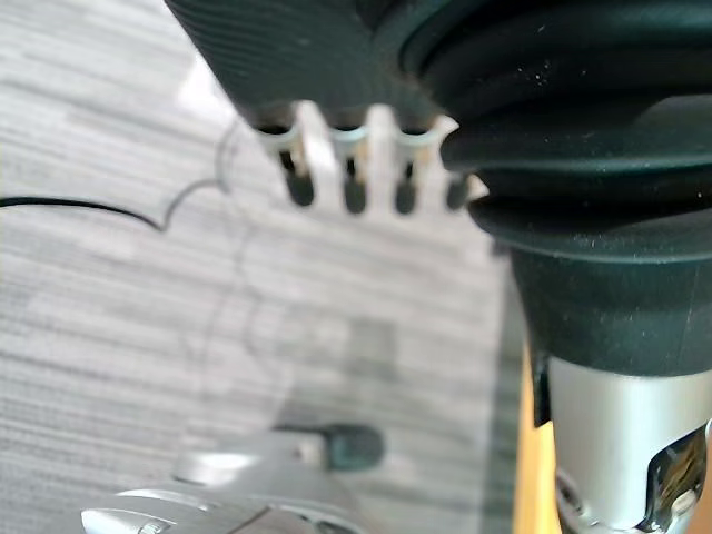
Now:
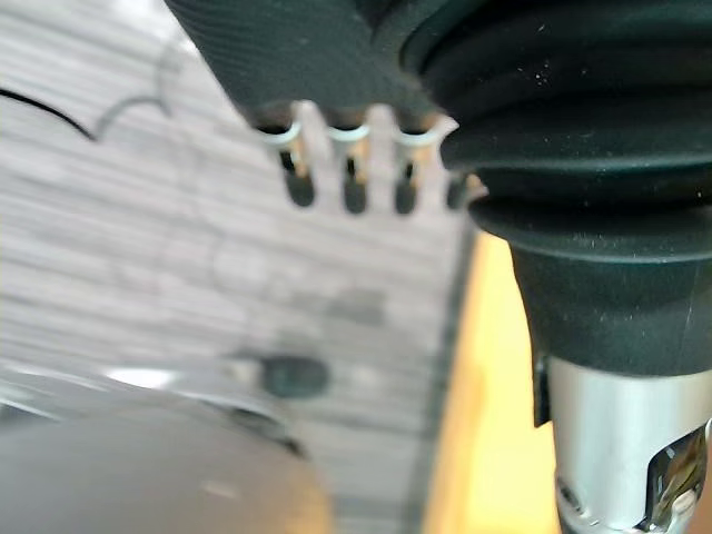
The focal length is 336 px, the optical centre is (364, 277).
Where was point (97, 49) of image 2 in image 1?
[166, 137]
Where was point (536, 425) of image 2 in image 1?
on the gripper
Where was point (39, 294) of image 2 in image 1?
[110, 368]
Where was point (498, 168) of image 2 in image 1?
on the gripper
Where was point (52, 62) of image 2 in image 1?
[126, 150]
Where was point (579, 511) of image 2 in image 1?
on the gripper
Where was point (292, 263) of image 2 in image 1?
[342, 327]
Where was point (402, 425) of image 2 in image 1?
[460, 499]
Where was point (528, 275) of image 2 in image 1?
on the gripper
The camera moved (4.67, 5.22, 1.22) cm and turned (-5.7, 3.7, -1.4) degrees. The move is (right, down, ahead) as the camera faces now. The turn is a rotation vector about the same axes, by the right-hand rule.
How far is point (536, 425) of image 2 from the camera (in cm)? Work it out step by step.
Match in image 1: it moves with the camera, so can't triangulate
Depth by eye ≈ 8.7 cm
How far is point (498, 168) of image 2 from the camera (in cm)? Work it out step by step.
Match in image 1: it moves with the camera, so can't triangulate
Depth by eye ≈ 6.7 cm
